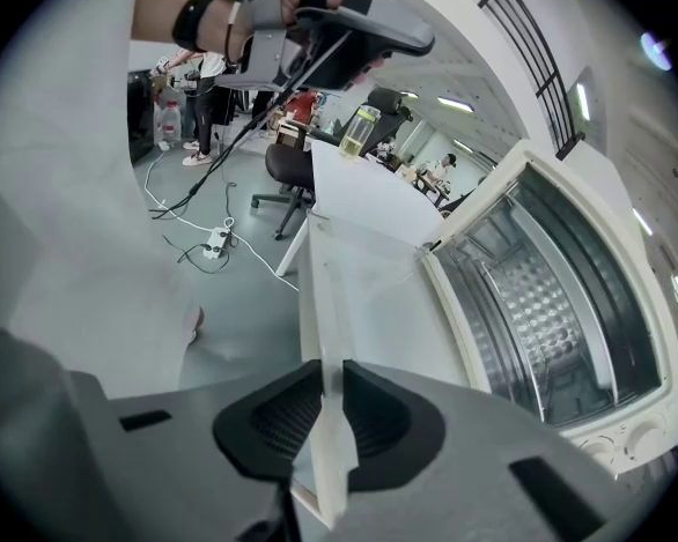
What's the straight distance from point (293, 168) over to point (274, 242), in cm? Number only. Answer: 50.5
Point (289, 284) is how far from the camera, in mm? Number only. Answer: 1032
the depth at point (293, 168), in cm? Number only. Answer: 94.2
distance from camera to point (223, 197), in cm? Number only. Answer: 118.6
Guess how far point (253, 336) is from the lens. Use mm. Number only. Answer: 777
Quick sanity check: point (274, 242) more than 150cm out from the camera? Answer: No
